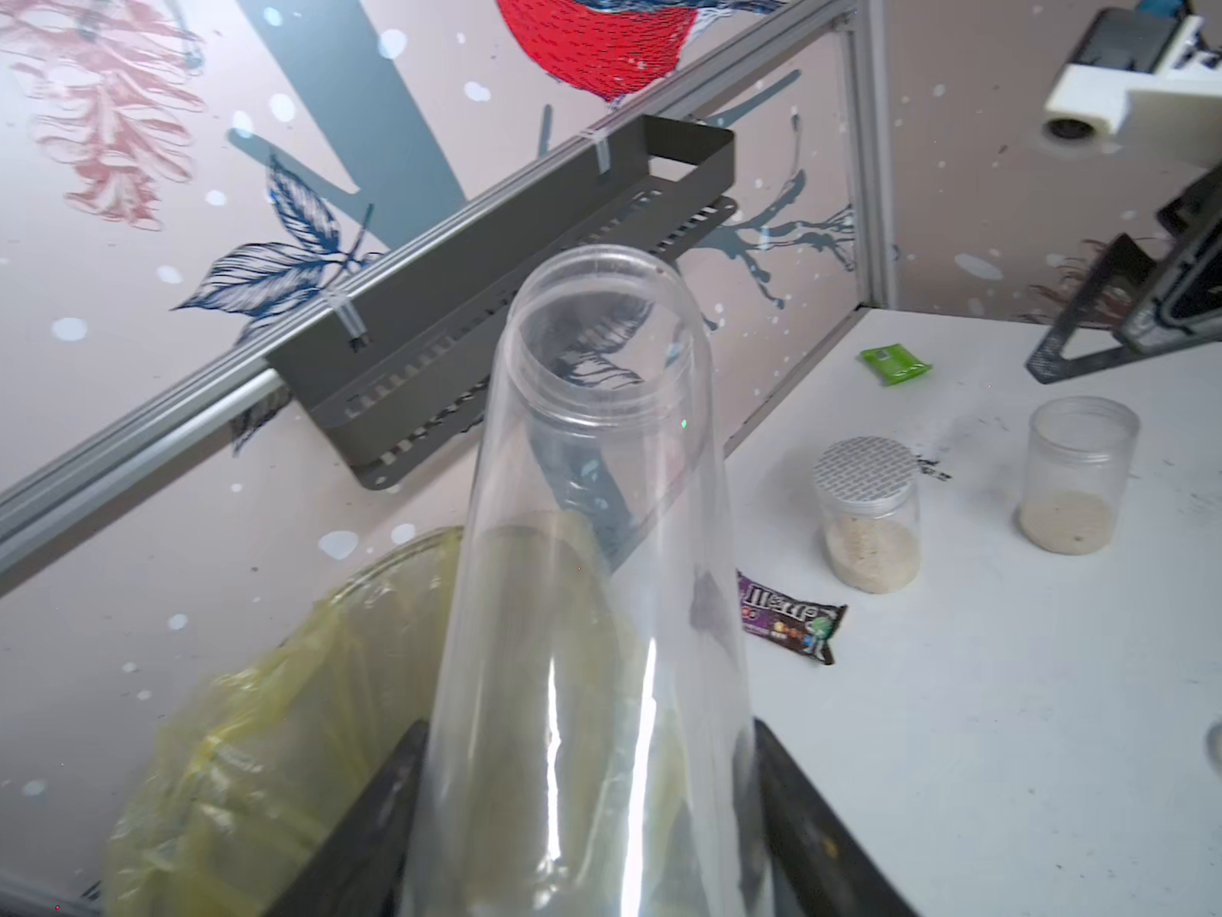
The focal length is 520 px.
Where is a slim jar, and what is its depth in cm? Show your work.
Position in the image: (1081, 477)
Edge pixels: (1058, 553), (1090, 396)
Span in pixels = √((1090 − 1058)² + (553 − 396)²) = 160 px
Actual span ≈ 13.4 cm
Distance = focal length × actual span ÷ span in pixels = 520 × 13.4 ÷ 160 = 43.5 cm
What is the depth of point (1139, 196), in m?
0.572
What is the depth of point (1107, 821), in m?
0.337
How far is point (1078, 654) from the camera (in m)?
0.407
